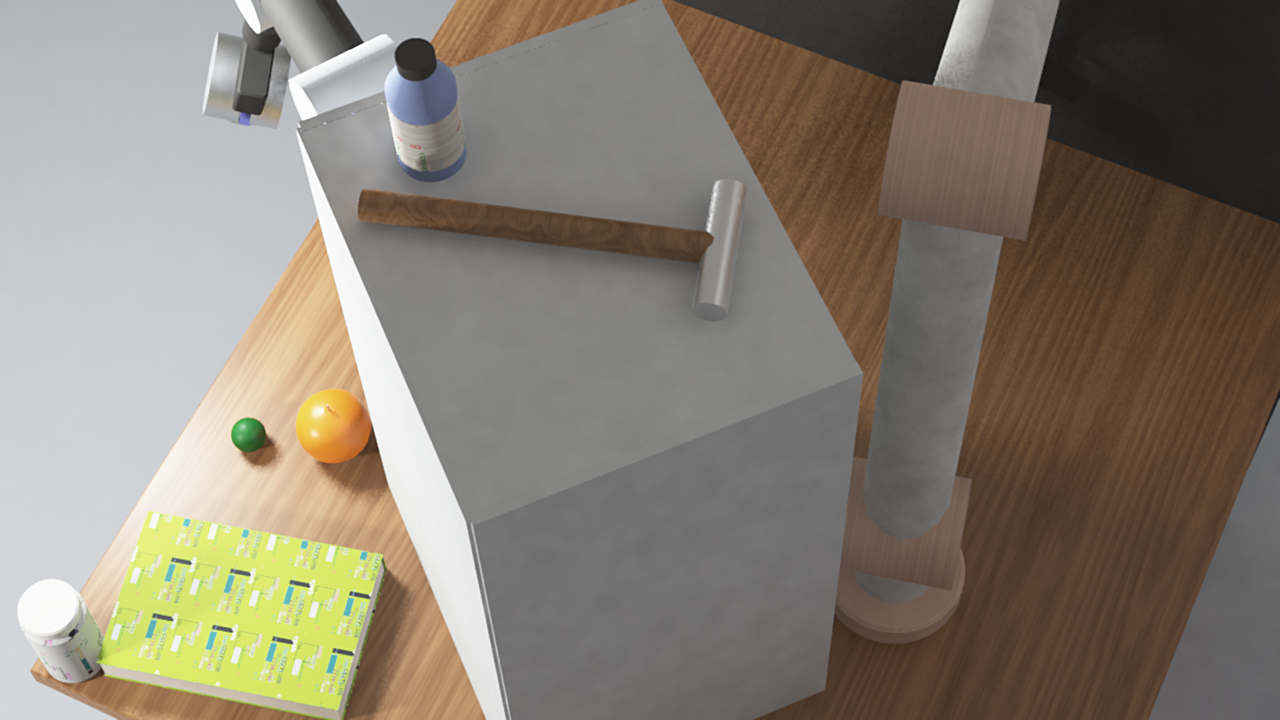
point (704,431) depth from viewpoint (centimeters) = 175
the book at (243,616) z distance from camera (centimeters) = 234
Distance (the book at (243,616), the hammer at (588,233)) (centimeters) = 72
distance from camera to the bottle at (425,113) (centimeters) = 178
